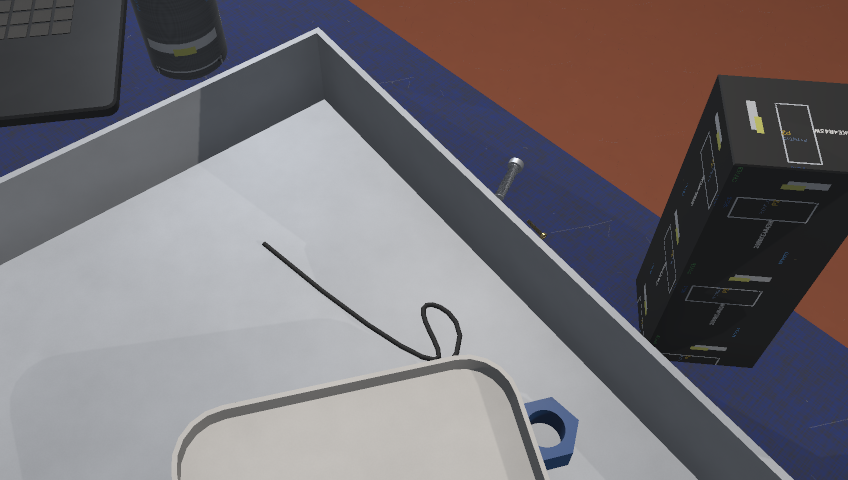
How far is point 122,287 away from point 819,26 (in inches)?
79.26

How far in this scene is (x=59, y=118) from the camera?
69.2 centimetres

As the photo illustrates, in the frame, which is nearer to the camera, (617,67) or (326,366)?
(326,366)

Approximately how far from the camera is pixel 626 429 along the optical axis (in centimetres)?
53.8

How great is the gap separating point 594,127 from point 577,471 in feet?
4.74

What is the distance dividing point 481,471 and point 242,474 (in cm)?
13.8

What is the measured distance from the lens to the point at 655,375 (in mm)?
498

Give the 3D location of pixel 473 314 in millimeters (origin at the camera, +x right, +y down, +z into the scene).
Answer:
(35, 53, 588)

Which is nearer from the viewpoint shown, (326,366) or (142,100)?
(326,366)

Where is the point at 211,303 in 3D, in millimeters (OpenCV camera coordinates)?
(-151, 45, 591)

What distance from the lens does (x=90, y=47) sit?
73.4 cm

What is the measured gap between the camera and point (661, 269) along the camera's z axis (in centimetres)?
53.5

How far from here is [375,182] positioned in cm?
65.8

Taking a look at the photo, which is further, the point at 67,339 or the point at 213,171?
the point at 213,171

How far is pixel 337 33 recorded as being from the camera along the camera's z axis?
2.515 ft

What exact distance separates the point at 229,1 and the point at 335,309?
14.36 inches

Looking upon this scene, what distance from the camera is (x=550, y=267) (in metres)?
0.54
